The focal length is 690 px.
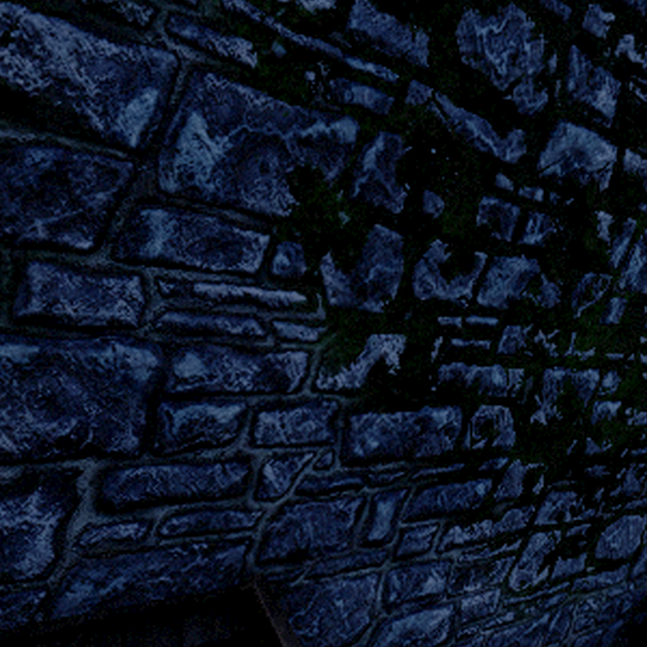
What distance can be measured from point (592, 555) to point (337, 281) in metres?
4.31

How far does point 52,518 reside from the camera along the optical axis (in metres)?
3.27

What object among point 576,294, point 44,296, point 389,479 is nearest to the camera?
point 44,296

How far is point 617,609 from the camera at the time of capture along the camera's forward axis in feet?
23.0

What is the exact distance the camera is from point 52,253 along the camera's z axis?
9.25ft

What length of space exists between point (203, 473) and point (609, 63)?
10.9 ft

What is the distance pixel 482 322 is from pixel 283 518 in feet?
5.28

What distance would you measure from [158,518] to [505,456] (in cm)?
247

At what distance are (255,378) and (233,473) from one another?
518 mm

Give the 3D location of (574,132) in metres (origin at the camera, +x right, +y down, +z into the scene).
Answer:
(1.58, -1.19, 4.03)

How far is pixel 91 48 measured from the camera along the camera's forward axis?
2.59 metres

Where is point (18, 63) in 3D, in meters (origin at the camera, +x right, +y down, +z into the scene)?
(-1.01, -0.90, 2.50)

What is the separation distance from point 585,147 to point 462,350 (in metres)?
1.53

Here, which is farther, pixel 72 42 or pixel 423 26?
pixel 423 26

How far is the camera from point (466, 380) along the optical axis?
4373 mm

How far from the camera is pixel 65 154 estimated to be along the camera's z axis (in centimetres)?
269

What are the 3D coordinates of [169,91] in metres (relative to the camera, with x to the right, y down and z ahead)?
(-0.58, -0.91, 2.77)

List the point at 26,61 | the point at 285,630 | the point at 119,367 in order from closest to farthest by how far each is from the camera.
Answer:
1. the point at 26,61
2. the point at 119,367
3. the point at 285,630

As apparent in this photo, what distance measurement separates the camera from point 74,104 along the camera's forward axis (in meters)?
2.64

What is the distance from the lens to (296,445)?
3.83 metres

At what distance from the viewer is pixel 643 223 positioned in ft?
15.7

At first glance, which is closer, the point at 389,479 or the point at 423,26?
the point at 423,26

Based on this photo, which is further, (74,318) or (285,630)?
(285,630)
